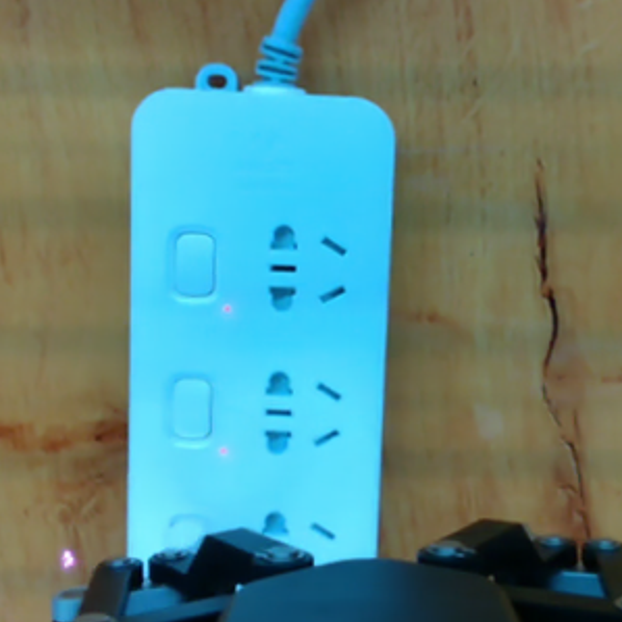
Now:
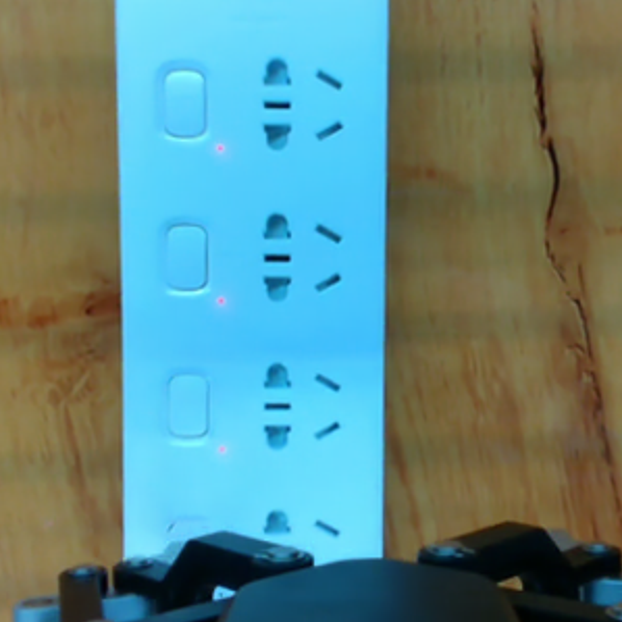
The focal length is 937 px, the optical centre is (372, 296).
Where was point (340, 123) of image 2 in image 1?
[343, 287]
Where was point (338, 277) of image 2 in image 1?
[336, 432]
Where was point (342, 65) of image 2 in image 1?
[346, 232]
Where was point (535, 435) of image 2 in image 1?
hidden
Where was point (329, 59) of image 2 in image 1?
[334, 226]
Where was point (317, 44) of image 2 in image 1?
[323, 212]
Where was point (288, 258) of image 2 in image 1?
[289, 410]
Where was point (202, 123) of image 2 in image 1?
[211, 284]
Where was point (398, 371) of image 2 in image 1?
[394, 504]
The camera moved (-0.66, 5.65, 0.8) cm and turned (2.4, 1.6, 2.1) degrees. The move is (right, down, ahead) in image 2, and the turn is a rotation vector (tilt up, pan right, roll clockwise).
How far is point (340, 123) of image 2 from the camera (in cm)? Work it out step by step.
Same point in image 1: (343, 287)
Lens distortion: small
Without the rotation = (343, 287) rotated by (-2.4, -1.6, -2.1) degrees = (317, 328)
Shift in y = 328 - 123 = 205 px
Pixels from centre = 328 - 296 = 32 px
Depth = (focal length · move down - pixels from centre · move ahead) / shift = (937 · 5.65 - 32 · 0.8) / 205 = (5294.05 - 25.6) / 205 = 5268.45 / 205 = 25.7 cm
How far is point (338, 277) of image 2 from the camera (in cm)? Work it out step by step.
Same point in image 1: (336, 432)
Lens distortion: small
Without the rotation = (336, 432) rotated by (-2.4, -1.6, -2.1) degrees = (315, 474)
Shift in y = 474 - 277 = 197 px
Pixels from centre = 474 - 296 = 178 px
Depth = (focal length · move down - pixels from centre · move ahead) / shift = (937 · 5.65 - 178 · 0.8) / 197 = (5294.05 - 142.4) / 197 = 5151.65 / 197 = 26.2 cm
